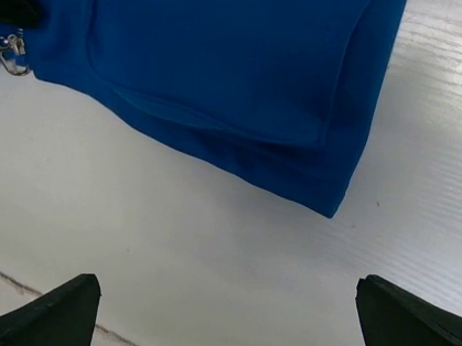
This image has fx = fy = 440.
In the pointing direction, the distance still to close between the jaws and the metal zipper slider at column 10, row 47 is 20.9 cm.
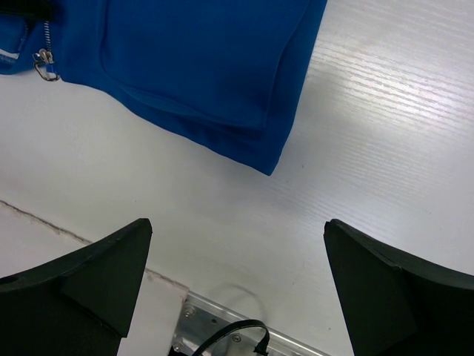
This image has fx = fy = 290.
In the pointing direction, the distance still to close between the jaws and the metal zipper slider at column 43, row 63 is 19.6 cm.
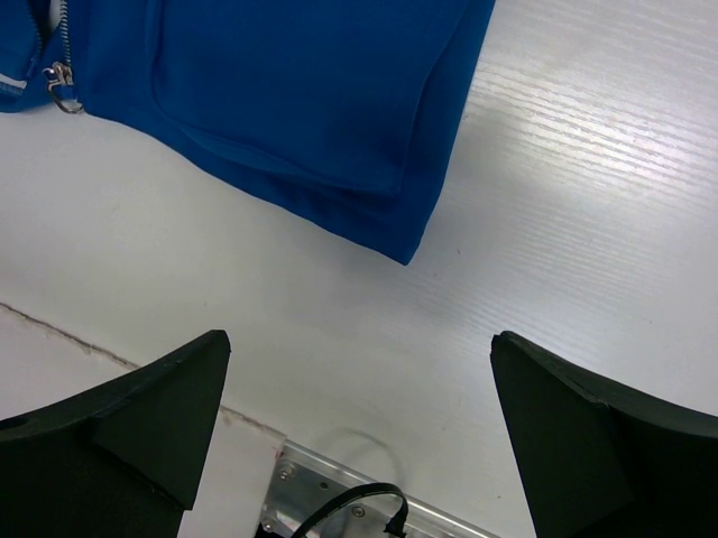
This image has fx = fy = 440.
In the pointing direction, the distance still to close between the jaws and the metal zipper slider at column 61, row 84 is 19.5 cm.
